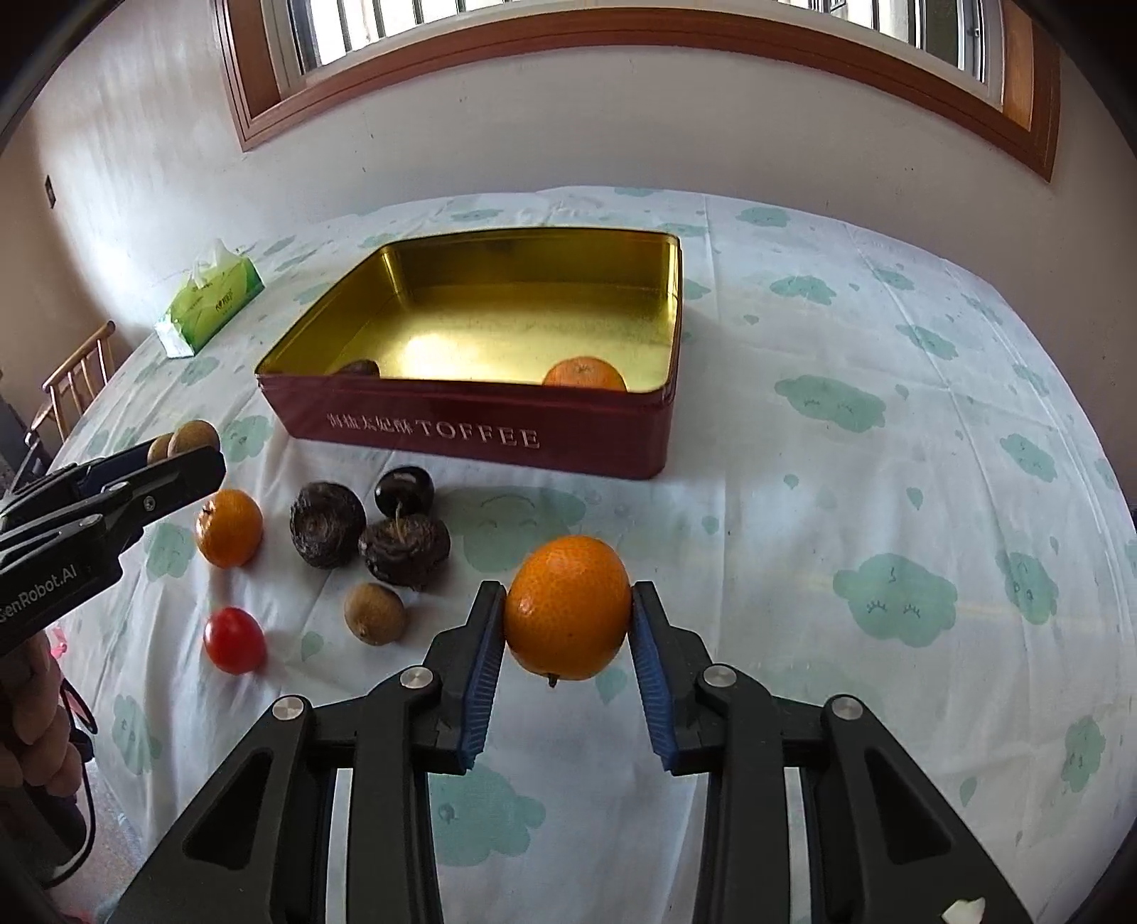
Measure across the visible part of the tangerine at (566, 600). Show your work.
Real span ≈ 3.8 cm
Edges: (556, 539), (579, 680)
Apparent span = sqrt((579 - 556)^2 + (680 - 539)^2) = 143 px
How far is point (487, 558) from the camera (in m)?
0.18
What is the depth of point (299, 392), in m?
0.20
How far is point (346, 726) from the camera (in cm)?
6.7
